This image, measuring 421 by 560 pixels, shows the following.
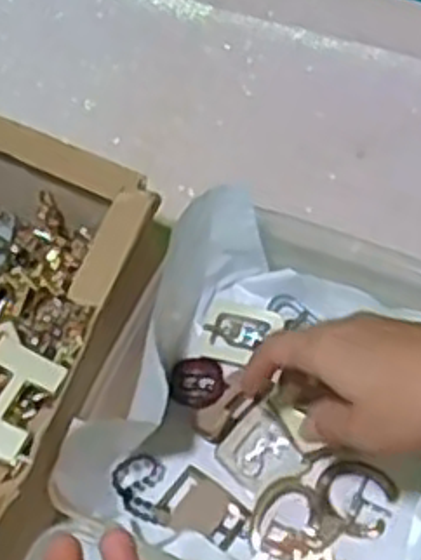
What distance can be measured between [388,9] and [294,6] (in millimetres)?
71

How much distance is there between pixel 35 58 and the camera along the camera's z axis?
0.741 metres

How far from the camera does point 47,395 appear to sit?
0.547 meters

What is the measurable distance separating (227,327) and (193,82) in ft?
0.682

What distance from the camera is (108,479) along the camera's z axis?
56.0cm

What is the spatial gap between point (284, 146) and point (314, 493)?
241 mm

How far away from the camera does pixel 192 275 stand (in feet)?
2.001

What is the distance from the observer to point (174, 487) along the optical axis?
0.572 meters

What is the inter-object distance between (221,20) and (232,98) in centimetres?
7.2

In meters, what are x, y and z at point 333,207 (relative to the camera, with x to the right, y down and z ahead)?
(0.082, -0.049, 0.663)

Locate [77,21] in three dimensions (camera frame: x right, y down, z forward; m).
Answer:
(-0.103, -0.199, 0.750)

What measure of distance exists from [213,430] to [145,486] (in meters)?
0.047

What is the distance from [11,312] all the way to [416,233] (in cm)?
26.1

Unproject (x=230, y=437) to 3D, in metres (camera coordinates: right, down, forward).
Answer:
(0.012, 0.087, 0.580)

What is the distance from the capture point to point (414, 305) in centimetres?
60.5

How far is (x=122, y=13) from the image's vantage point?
2.446ft

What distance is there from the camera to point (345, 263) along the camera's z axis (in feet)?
2.033

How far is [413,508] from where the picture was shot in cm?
54.9
